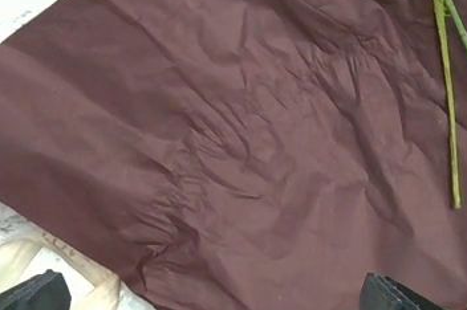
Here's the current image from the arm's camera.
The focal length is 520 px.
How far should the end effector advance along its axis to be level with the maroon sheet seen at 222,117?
8.3 in
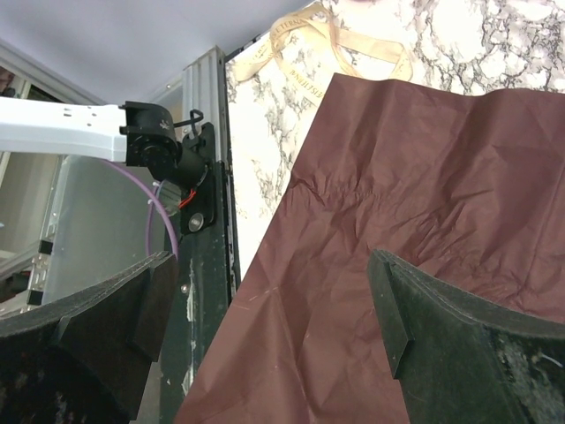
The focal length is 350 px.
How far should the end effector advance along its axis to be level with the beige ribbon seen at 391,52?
14.5 in
